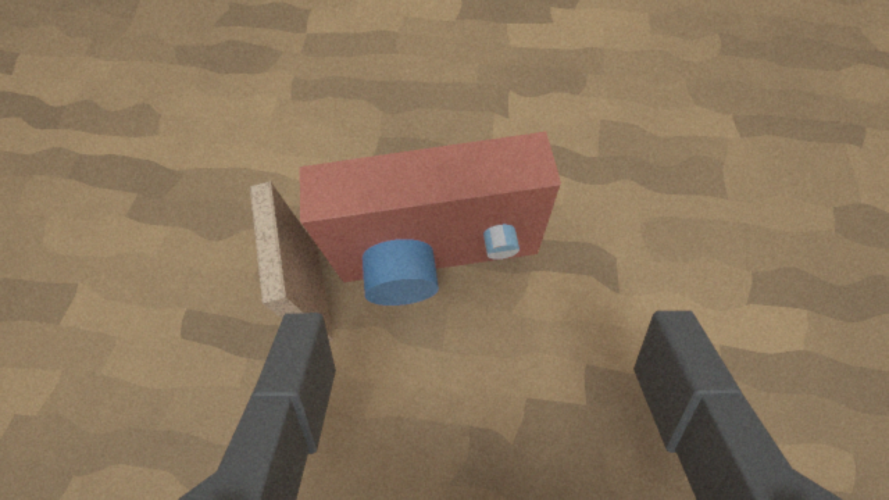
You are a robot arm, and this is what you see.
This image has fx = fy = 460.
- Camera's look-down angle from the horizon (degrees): 65
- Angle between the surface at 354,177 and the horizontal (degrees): 0
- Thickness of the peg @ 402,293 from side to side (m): 0.03
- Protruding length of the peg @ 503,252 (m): 0.01
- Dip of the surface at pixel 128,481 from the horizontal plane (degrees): 0
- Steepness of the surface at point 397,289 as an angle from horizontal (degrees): 90
